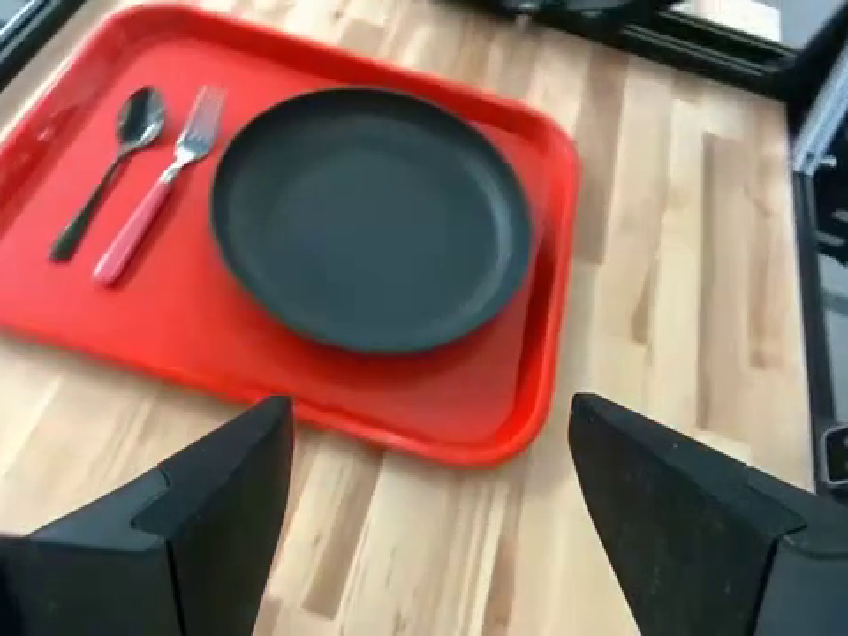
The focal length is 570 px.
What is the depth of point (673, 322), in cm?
48.4
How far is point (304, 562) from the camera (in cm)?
36.2
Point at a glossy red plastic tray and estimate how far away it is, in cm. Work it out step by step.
Position in the image: (447, 405)
Opposite edges: (6, 141), (561, 307)
Size in the image = √((561 − 6)² + (307 − 141)²) = 579 px
Actual size ≈ 46.0 cm
Depth = focal length × actual size / size in the image = 570 × 46.0 / 579 = 45.3 cm
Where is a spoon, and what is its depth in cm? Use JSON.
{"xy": [142, 113], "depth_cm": 48.2}
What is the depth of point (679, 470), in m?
0.075
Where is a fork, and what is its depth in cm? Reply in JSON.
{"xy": [196, 138], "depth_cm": 49.7}
